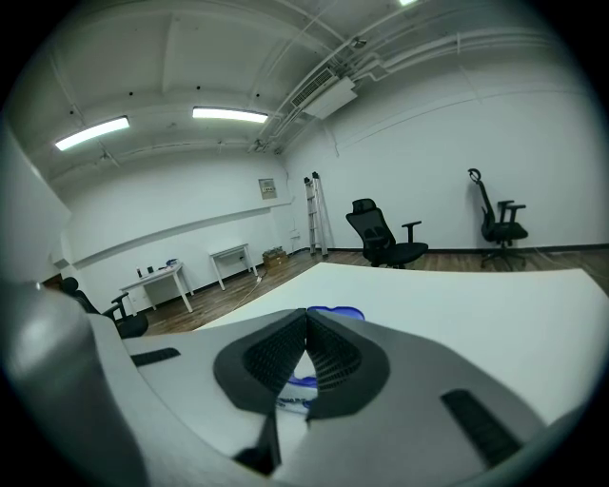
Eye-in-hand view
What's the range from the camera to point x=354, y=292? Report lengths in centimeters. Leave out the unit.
35
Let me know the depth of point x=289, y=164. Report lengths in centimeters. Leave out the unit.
361
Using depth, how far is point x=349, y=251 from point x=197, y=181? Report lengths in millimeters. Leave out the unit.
3594
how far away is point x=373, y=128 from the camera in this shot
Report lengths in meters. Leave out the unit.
1.90
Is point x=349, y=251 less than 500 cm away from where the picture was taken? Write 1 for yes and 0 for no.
1
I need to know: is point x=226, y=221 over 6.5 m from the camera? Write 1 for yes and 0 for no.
0
